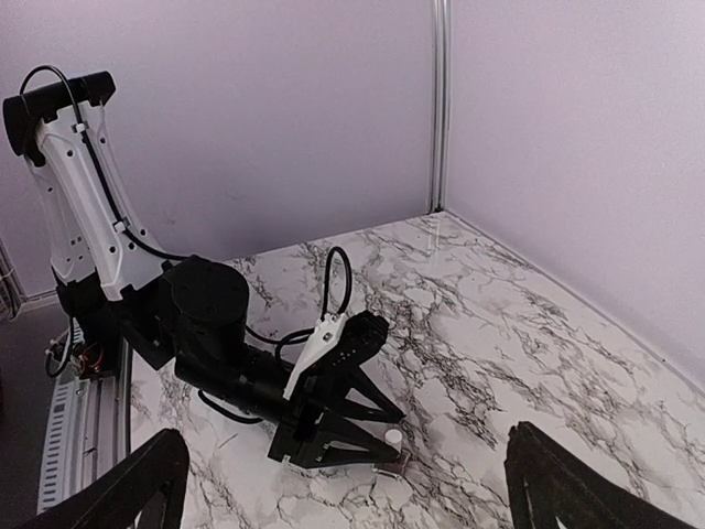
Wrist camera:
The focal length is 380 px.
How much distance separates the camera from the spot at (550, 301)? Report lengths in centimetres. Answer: 57.1
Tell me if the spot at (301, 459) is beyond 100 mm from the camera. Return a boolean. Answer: true
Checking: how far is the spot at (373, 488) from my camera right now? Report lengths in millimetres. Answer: 330
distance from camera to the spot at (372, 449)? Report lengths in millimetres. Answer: 284
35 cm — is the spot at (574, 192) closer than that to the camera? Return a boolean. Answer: false
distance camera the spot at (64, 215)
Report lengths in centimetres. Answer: 36.3
